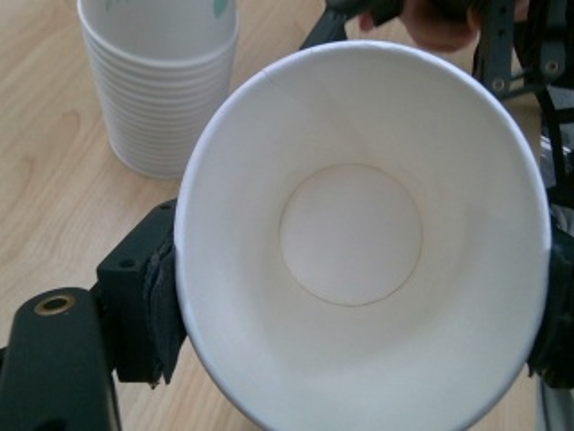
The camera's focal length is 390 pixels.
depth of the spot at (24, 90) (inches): 10
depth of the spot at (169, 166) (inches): 10
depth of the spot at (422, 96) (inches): 3
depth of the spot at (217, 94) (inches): 8
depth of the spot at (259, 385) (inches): 3
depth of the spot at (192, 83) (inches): 7
